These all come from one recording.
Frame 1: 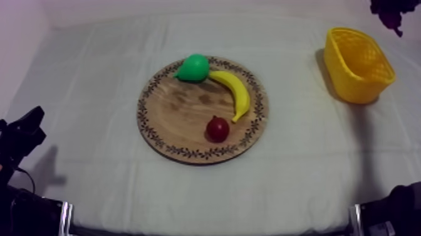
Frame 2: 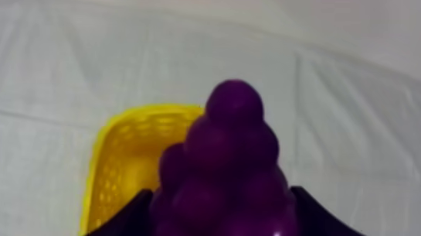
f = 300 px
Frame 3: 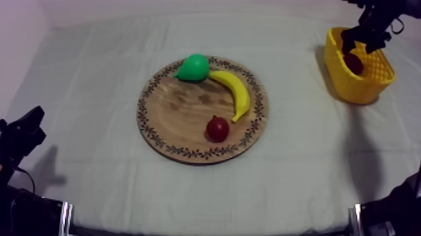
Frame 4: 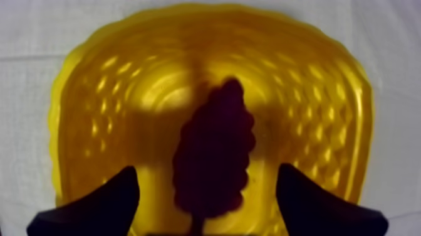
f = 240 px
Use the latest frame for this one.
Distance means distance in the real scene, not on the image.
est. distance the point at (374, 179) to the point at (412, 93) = 121 millimeters.
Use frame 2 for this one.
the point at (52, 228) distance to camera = 320 millimeters.
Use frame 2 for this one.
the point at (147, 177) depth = 353 millimeters.
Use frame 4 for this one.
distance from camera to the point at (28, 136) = 197 millimeters.
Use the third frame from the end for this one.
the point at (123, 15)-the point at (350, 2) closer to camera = The point at (350, 2).
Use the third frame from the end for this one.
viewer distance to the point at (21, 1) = 411 millimeters.
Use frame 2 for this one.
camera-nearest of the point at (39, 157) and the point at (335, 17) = The point at (39, 157).
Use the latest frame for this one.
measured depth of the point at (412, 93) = 235 millimeters.
